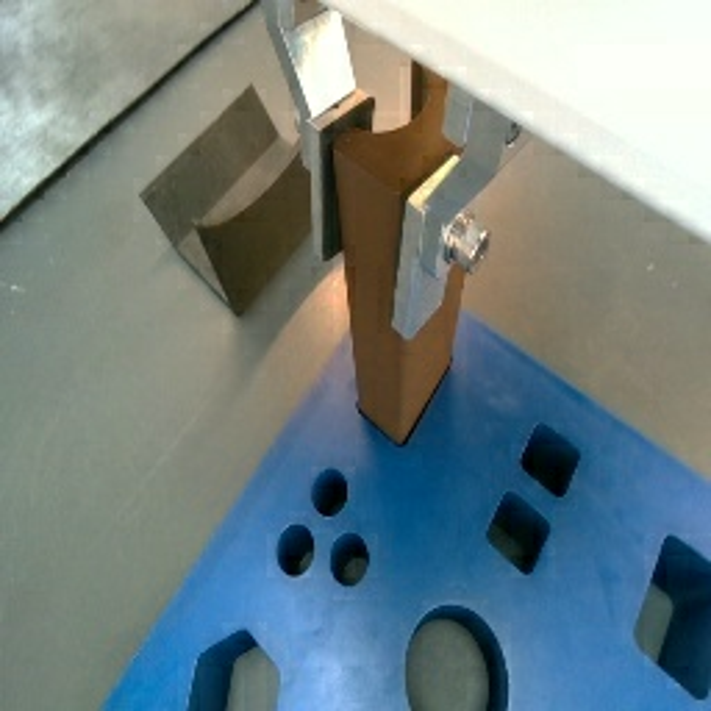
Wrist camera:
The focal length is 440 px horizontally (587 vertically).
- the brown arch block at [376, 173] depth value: 12.6 cm
